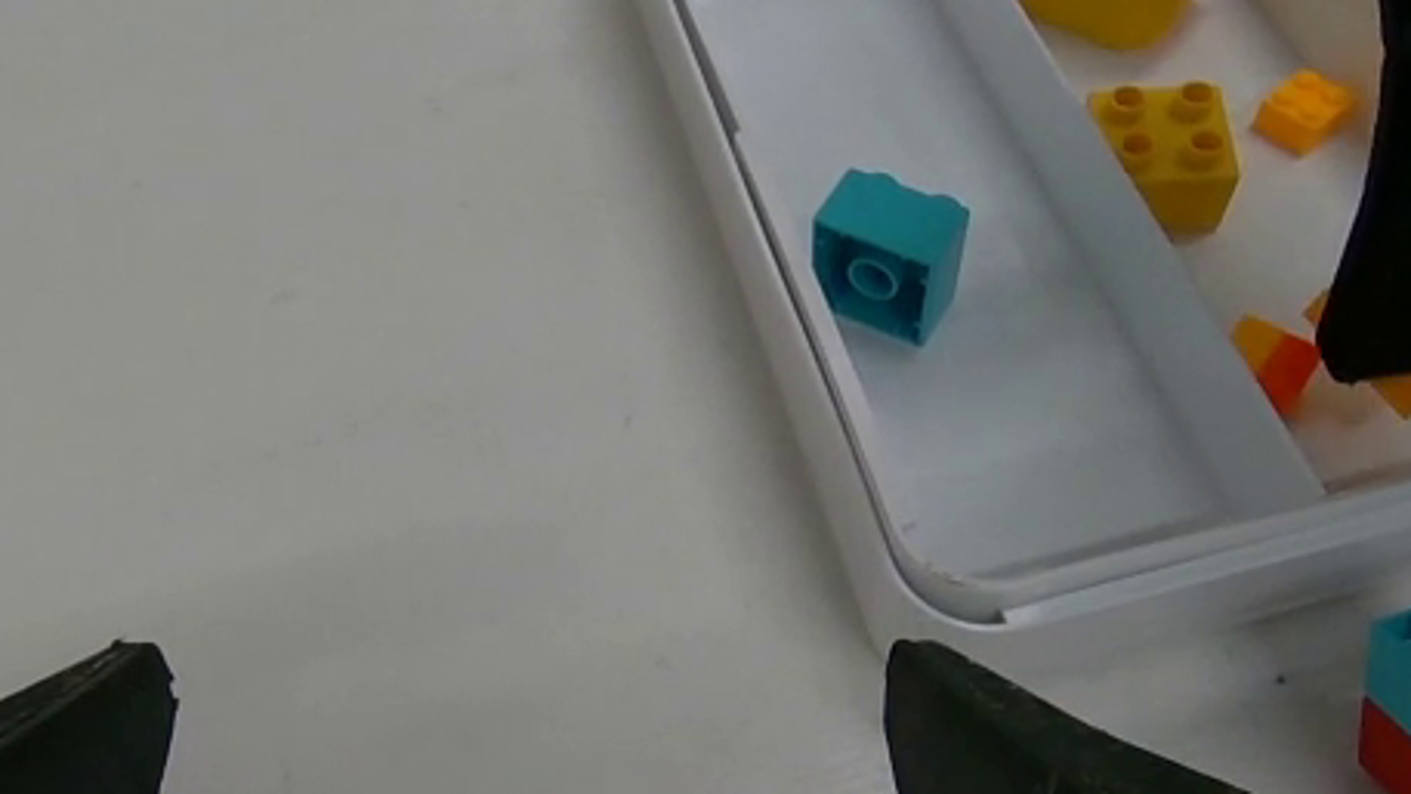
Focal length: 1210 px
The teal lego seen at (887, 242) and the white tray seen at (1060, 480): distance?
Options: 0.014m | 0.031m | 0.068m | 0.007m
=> 0.068m
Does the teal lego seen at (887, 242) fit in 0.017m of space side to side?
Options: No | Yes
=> No
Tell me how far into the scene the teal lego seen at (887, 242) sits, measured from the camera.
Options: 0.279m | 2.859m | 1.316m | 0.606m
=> 0.279m
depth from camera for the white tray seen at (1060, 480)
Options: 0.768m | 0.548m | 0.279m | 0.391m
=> 0.279m
